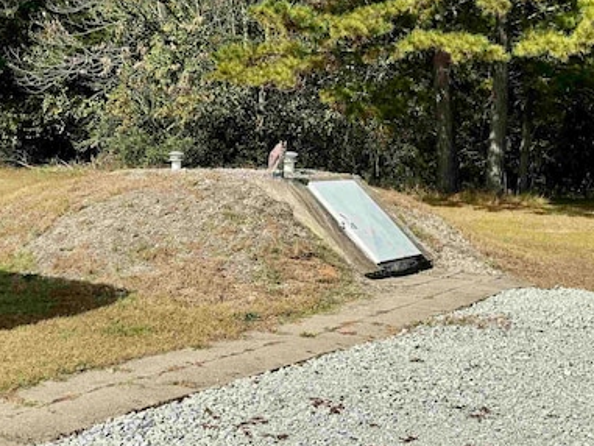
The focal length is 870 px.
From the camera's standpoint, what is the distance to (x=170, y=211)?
7.81 meters

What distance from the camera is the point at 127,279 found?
680cm

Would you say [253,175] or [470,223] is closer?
[253,175]

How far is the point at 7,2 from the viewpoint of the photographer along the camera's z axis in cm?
2135

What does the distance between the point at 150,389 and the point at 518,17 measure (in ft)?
38.8

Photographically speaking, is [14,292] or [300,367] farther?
[14,292]

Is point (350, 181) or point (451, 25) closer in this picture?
point (350, 181)

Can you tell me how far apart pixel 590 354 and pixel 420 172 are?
12657 millimetres

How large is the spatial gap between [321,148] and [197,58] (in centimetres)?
301

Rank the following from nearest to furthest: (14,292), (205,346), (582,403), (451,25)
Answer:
(582,403)
(205,346)
(14,292)
(451,25)

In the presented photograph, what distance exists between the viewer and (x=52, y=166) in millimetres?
19294

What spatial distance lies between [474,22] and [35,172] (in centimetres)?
982

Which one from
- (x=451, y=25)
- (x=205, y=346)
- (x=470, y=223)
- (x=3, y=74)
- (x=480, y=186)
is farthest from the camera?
(x=3, y=74)

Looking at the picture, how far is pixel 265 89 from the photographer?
55.1 ft

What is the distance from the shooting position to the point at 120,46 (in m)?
17.2

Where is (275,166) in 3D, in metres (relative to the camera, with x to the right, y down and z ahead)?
(-0.21, -0.56, 8.50)

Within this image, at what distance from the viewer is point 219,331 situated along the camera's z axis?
5.48 meters

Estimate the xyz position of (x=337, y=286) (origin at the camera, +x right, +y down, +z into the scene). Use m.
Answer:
(0.32, 0.49, 6.95)

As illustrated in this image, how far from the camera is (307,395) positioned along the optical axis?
418 cm

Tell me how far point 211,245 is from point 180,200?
0.81m

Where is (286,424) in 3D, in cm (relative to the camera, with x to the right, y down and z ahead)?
(-5, 85, 375)

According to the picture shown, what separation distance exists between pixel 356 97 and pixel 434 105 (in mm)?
2072

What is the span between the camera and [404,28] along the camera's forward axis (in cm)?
1433
